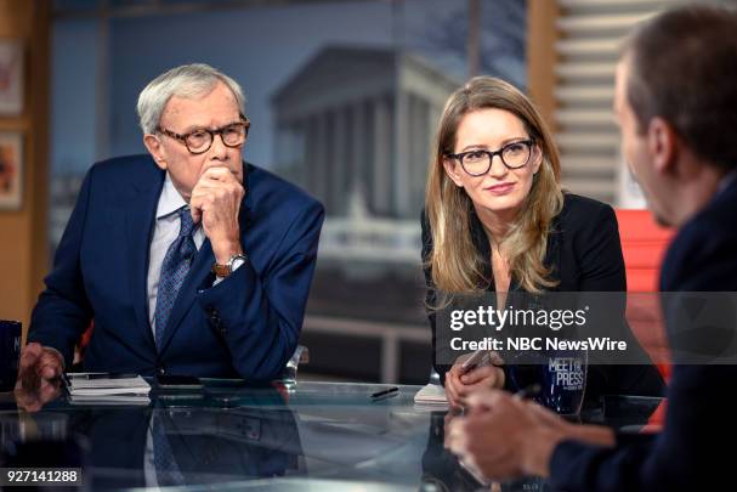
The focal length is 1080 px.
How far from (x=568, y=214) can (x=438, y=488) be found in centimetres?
123

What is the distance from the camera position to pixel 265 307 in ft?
8.21

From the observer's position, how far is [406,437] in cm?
183

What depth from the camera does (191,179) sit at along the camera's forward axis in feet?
8.93

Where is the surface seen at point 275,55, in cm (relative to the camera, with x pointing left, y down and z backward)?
(61, -124, -704)

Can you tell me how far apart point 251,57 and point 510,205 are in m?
4.77

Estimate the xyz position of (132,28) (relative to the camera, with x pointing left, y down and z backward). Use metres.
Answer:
(1.62, -1.49, -7.45)

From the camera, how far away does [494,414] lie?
54.6 inches

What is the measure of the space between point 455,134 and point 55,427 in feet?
4.05

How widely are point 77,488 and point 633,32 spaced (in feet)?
3.14

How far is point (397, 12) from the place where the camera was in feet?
21.6

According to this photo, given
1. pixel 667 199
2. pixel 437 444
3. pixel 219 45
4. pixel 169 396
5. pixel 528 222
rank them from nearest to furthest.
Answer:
pixel 667 199 < pixel 437 444 < pixel 169 396 < pixel 528 222 < pixel 219 45

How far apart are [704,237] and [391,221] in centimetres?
549

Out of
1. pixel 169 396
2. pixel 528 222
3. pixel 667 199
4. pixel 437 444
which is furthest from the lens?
pixel 528 222

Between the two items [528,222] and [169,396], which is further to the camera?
[528,222]

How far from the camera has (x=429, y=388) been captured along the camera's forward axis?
2320 millimetres

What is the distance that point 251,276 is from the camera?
249 cm

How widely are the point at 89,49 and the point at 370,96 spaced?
2.19m

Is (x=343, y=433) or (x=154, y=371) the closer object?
(x=343, y=433)

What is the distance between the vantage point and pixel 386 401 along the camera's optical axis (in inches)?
86.7

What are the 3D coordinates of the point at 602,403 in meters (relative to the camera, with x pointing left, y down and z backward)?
(-0.47, 0.31, -2.16)

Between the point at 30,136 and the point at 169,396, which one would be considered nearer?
the point at 169,396

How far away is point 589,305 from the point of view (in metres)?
2.53
